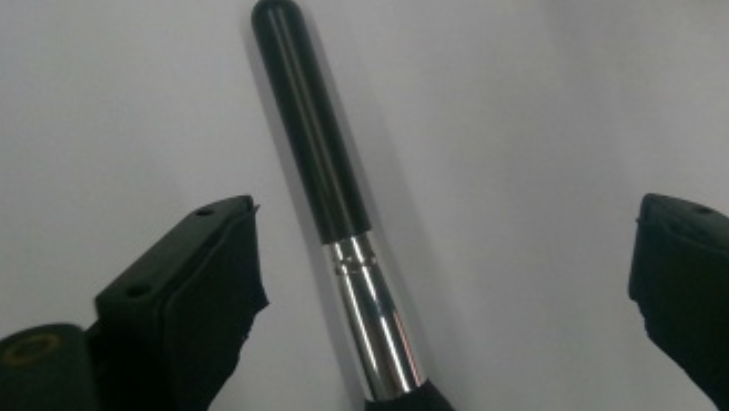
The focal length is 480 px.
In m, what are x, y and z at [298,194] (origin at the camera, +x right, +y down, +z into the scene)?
(-0.022, -0.004, 0.166)

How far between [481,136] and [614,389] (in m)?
0.105

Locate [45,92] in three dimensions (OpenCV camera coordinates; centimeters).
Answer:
(-10.3, -3.7, 16.3)

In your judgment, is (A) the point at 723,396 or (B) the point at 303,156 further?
(B) the point at 303,156

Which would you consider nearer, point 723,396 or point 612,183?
point 723,396

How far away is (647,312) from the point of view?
8.8 cm

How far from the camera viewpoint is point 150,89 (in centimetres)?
16.3

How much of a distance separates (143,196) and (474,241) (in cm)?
11.3

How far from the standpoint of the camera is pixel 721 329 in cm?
6.9

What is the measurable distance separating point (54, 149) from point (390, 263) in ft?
0.380

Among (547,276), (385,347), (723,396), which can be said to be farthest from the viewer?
(547,276)

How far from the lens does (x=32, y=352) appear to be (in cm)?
6.2

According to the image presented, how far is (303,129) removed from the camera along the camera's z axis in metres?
0.149

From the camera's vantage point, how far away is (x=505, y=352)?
0.170 meters

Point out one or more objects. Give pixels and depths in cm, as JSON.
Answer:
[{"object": "makeup brush", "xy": [336, 223], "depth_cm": 14.9}]

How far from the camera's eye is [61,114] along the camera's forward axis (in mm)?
163

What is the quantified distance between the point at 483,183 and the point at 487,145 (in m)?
0.013

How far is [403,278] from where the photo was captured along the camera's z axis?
16.8 cm
